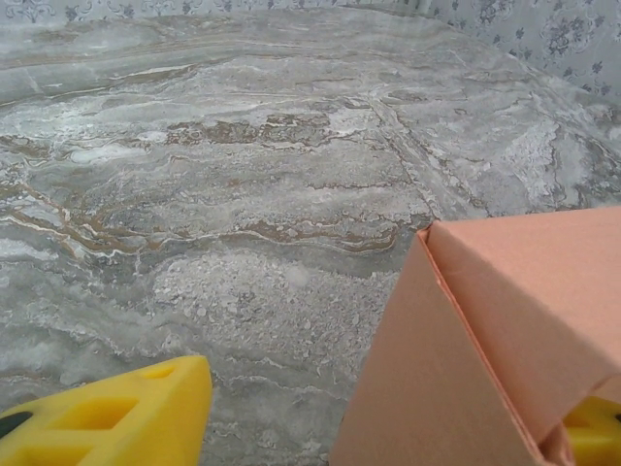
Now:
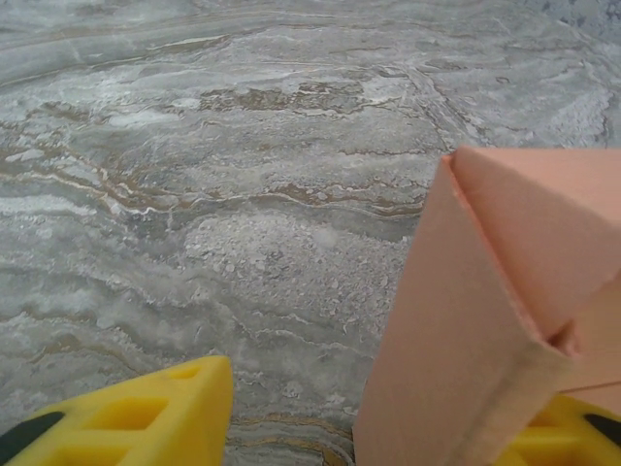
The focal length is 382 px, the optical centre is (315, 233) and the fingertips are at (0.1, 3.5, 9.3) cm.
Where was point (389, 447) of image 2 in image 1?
out of view
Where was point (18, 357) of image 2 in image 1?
out of view
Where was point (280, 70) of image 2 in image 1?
[248, 101]
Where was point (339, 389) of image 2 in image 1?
[314, 435]
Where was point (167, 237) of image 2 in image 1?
[135, 281]
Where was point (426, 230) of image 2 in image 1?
[406, 303]
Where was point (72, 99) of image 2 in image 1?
[30, 133]
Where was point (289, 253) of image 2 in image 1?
[261, 294]
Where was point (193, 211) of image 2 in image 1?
[162, 252]
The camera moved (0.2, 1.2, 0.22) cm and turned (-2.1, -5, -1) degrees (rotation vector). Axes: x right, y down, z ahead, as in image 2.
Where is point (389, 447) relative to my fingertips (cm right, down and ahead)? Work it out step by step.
Same point in image 1: out of view, so can't triangulate
Estimated depth: about 9.0 cm
Right of the camera = (x - centre x) * depth / focal length = (389 - 315) * 9.0 / 382 = 1.7 cm
Down from the camera = (y - centre y) * depth / focal length = (447 - 233) * 9.0 / 382 = 5.0 cm
From the fingertips = (right, down, depth) - fingertips = (1.7, 5.0, 9.0) - (0.1, 3.5, 9.3) = (1.6, 1.5, -0.3) cm
Between the fingers? maybe
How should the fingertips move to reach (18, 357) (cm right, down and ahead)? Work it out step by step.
Same point in image 1: out of view, so can't triangulate
Estimated depth: about 12.9 cm
Right of the camera: about -10.2 cm
Down from the camera: about 4.3 cm
From the fingertips = (right, down, depth) - fingertips = (-10.2, 4.3, 12.9) - (0.1, 3.5, 9.3) = (-10.3, 0.8, 3.6) cm
Between the fingers? no
